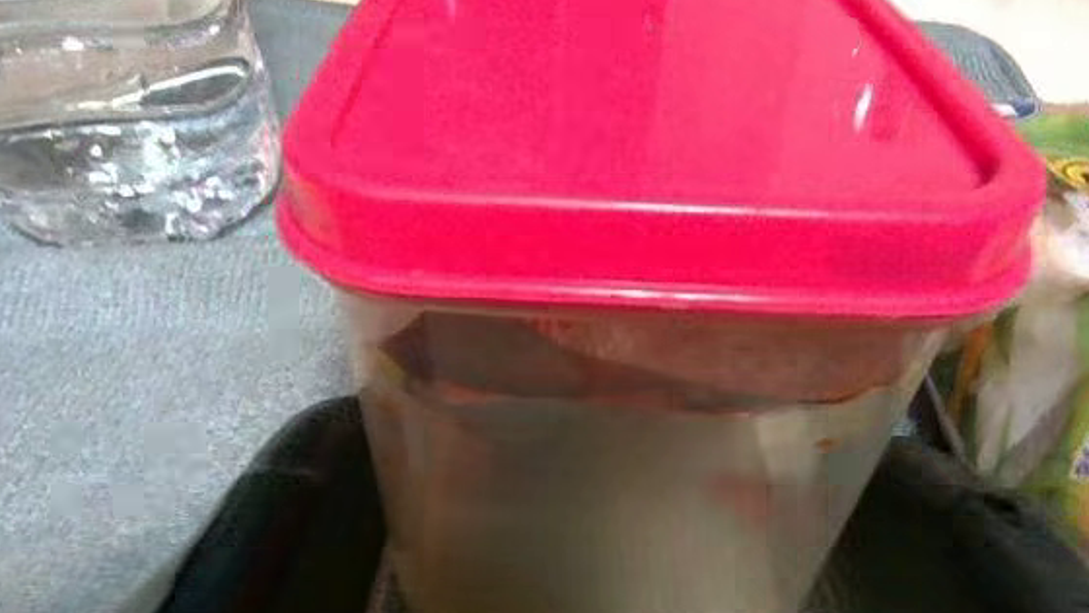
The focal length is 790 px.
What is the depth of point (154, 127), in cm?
13.8
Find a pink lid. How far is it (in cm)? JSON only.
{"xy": [648, 275], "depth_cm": 5.7}
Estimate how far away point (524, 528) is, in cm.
7.8
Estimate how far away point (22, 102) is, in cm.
12.7
